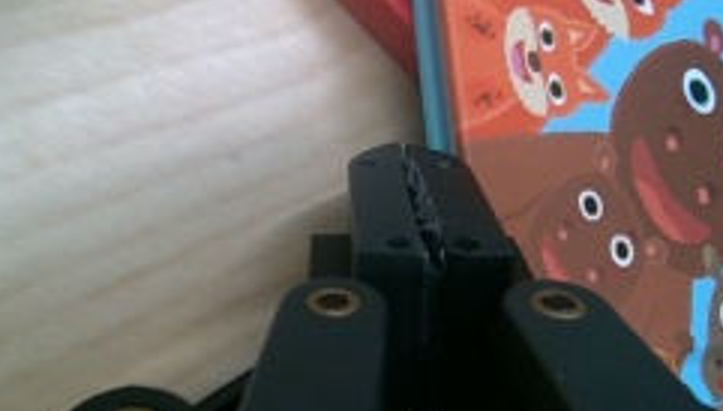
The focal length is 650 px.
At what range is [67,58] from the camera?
0.311ft

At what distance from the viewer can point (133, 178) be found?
3.80 inches

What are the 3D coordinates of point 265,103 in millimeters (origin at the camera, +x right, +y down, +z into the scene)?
(-16, -17, 109)

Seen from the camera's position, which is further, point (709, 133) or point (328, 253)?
point (709, 133)

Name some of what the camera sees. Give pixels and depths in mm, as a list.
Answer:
- book [697,103]: 137 mm

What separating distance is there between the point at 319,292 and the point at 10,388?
45mm

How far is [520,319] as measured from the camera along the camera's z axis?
71 mm

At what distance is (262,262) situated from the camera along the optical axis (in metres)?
0.104

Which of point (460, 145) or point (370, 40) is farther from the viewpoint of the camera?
point (370, 40)

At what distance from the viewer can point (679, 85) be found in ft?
0.439

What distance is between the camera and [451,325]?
7.9 centimetres

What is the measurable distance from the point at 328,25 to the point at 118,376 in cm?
6.9

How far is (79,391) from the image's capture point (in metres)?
0.088

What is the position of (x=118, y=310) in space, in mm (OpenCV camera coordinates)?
(-35, 15, 92)

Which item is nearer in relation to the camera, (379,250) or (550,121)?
(379,250)

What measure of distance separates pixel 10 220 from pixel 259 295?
0.124 ft

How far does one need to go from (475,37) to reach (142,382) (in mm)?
72

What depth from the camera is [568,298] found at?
0.245 ft
